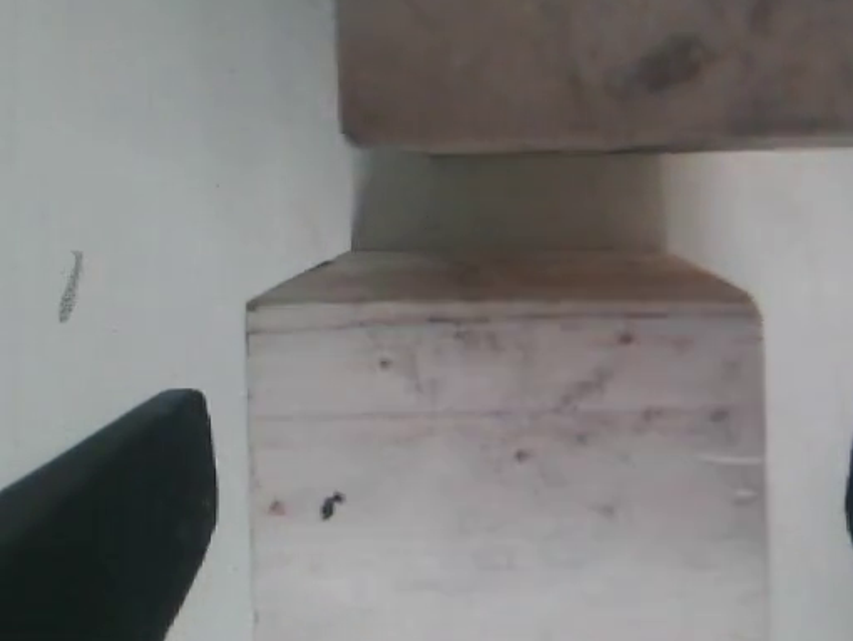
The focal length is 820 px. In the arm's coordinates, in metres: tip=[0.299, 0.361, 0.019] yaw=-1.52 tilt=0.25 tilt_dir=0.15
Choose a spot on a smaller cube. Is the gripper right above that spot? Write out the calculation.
Smaller cube: at (502, 424)
Going straight down, the gripper lands at: (527, 445)
Error right in the image ≈ -0.003 m
Error up in the image ≈ 0.014 m
Image right, in the arm's axes = (cos(yaw), sin(yaw)) = (cos(-1.52), sin(-1.52)) = (0.051, -0.999)
Image up, in the arm's axes = (-sin(yaw), cos(yaw)) = (0.999, 0.051)
Move = error right × image right + error up × image up = -0.003 × (0.051, -0.999) + 0.014 × (0.999, 0.051) = (0.014, 0.004) m
New position = tip + move = (0.299, 0.361) + (0.014, 0.004) = (0.313, 0.365) m
Length of the move = √(0.014² + 0.004²) = 0.015 m
Lined up (within 0.02 m)? 0.015 < 0.02, so yes
